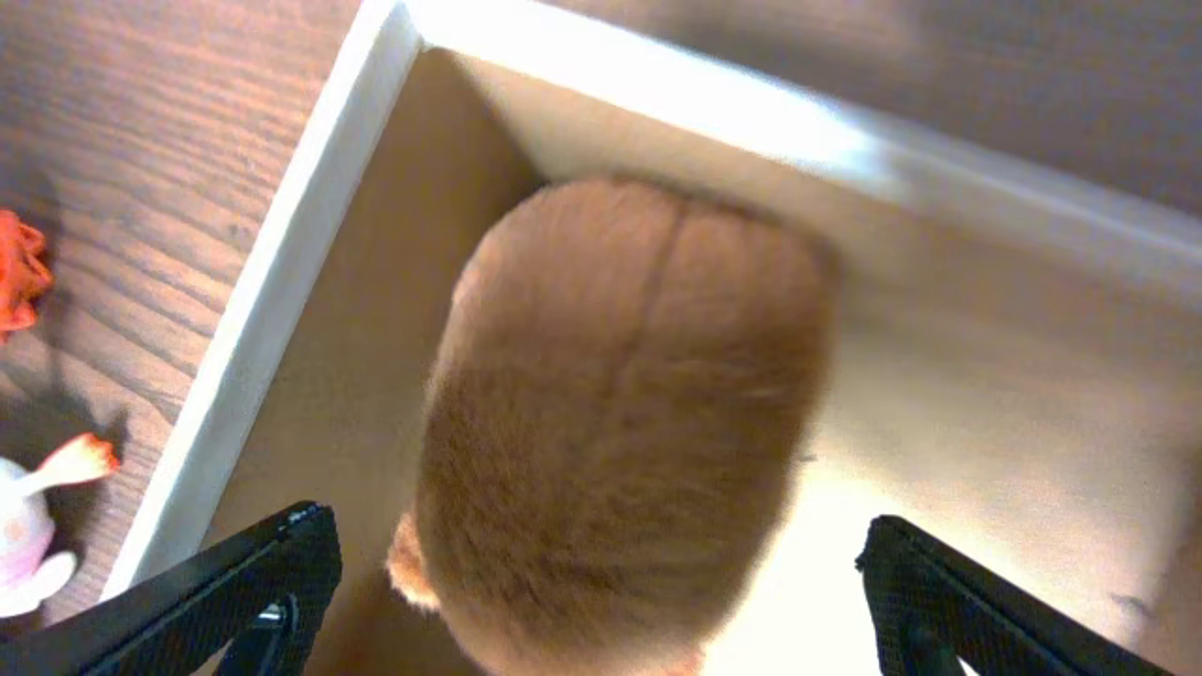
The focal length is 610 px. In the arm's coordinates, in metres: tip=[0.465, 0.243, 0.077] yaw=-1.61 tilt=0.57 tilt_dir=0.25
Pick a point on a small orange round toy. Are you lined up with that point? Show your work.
Small orange round toy: at (30, 284)
Where the gripper would land: (607, 541)
Offset right in the image ≈ -0.219 m
Offset up in the image ≈ 0.066 m
Image right, in the arm's axes = (cos(yaw), sin(yaw)) = (cos(-1.61), sin(-1.61)) = (-0.039, -0.999)
Image up, in the arm's axes = (-sin(yaw), cos(yaw)) = (0.999, -0.039)
Move = offset right × image right + offset up × image up = -0.219 × (-0.039, -0.999) + 0.066 × (0.999, -0.039) = (0.074, 0.216) m
Goal = tip + move = (0.465, 0.243) + (0.074, 0.216) = (0.539, 0.459) m
Distance to move = √(0.074² + 0.216²) = 0.228 m
Lined up (within 0.02 m)? 0.228 ≥ 0.02, so no
